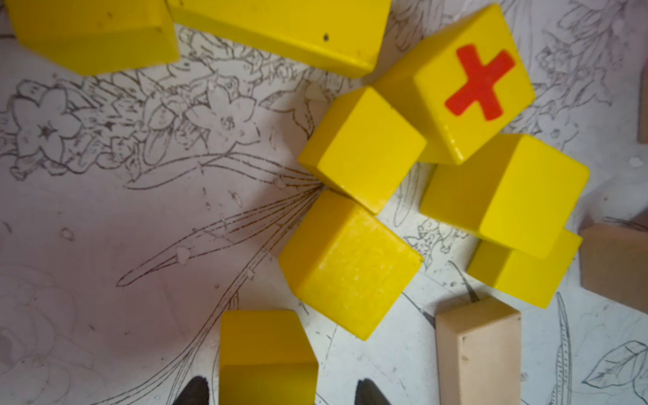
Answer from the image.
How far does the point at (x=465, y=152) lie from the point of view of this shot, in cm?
9.4 cm

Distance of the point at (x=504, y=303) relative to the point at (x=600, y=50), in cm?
10.2 cm

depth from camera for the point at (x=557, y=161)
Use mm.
103 mm

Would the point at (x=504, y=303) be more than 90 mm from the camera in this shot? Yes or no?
yes

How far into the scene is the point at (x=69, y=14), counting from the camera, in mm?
59 mm

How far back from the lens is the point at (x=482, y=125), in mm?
94 mm

